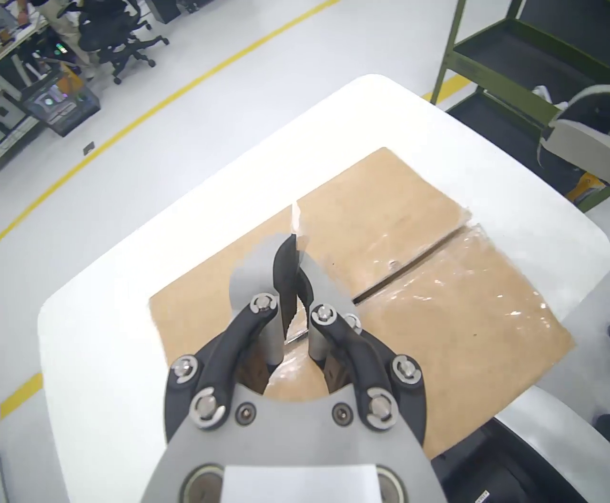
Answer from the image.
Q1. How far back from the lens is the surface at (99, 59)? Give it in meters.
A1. approx. 1.914 meters

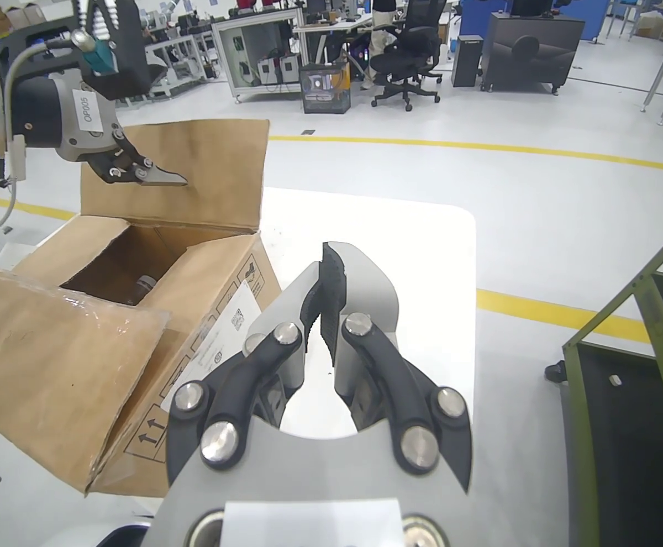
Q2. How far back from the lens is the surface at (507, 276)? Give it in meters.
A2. approx. 1.170 meters

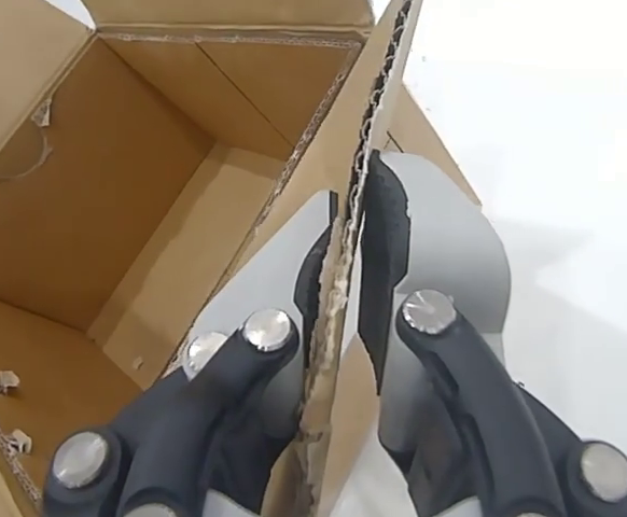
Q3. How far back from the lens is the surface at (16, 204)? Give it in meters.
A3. approx. 0.395 meters

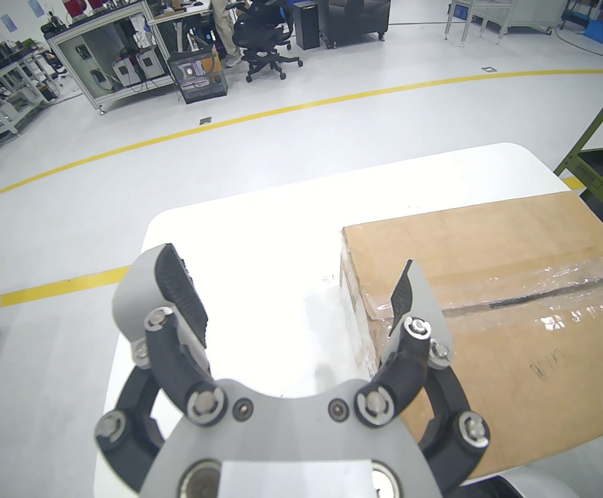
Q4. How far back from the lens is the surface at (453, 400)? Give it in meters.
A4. approx. 0.071 meters

